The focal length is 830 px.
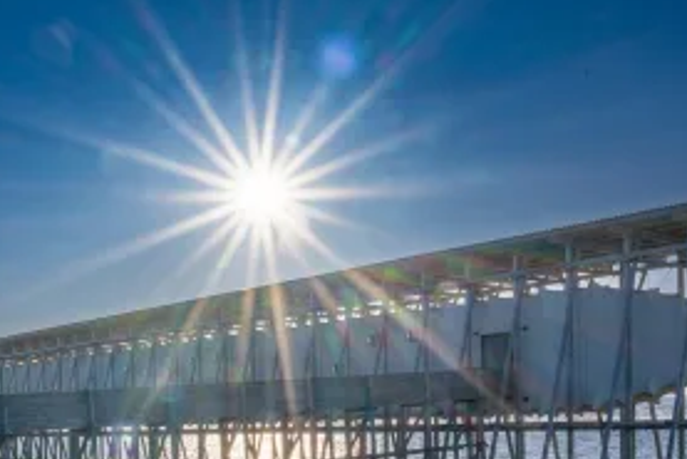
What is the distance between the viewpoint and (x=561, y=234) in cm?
2807

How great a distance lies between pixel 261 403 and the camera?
2826 cm

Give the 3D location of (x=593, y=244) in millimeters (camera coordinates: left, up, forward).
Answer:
(-8258, -661, 30600)

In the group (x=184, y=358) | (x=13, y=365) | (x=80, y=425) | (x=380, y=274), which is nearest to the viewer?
(x=80, y=425)

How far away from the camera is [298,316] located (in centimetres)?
3802

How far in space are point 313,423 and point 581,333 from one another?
10.0 meters

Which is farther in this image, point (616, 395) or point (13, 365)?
point (13, 365)

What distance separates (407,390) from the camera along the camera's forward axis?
2814 centimetres

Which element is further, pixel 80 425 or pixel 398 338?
pixel 398 338

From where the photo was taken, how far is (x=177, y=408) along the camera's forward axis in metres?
28.2

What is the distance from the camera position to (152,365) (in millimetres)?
44198

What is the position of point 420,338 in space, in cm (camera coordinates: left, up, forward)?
(-287, -443, 3377)

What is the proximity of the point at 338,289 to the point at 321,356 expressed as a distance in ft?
13.1

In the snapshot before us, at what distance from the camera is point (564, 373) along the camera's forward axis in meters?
31.7

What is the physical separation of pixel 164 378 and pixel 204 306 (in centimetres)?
875

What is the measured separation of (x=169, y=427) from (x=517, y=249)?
1390 centimetres

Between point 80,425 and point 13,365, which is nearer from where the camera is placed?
point 80,425

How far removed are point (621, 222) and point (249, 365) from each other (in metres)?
18.1

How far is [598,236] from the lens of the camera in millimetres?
29350

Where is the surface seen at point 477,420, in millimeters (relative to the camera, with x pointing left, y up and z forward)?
(-4474, -6716, 29688)

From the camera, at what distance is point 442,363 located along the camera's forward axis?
110 feet

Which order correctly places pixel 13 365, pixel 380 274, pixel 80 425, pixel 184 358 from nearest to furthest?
1. pixel 80 425
2. pixel 380 274
3. pixel 184 358
4. pixel 13 365

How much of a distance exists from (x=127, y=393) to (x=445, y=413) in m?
11.3
